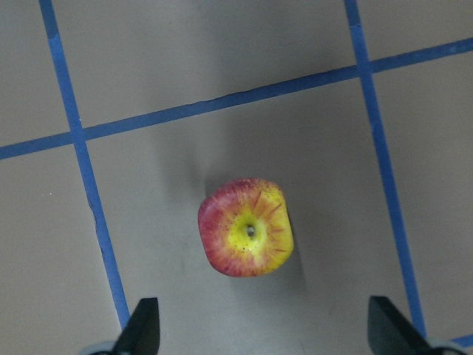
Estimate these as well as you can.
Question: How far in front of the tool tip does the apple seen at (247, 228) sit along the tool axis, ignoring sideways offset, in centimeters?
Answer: about 7.3cm

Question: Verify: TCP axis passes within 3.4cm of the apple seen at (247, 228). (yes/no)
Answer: yes

